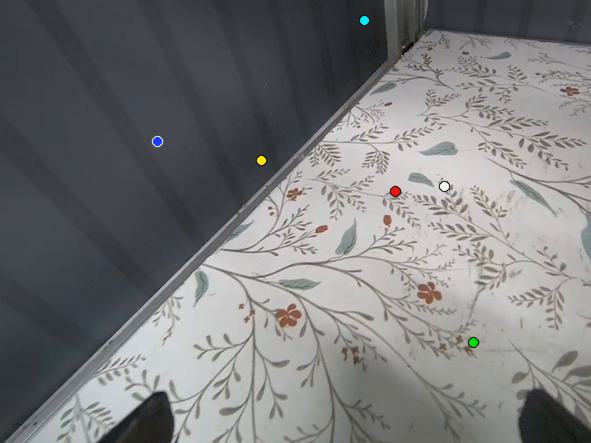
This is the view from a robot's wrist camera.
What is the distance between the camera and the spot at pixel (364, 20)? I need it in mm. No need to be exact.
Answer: 440 millimetres
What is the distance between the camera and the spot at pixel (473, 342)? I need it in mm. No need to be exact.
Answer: 188 millimetres
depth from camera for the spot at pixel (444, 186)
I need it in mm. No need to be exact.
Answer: 266 millimetres
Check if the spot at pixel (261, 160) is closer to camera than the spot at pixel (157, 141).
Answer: no
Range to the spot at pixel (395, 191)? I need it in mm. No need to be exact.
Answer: 276 millimetres
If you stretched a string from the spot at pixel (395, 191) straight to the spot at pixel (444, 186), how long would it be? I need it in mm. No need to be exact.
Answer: 38 millimetres
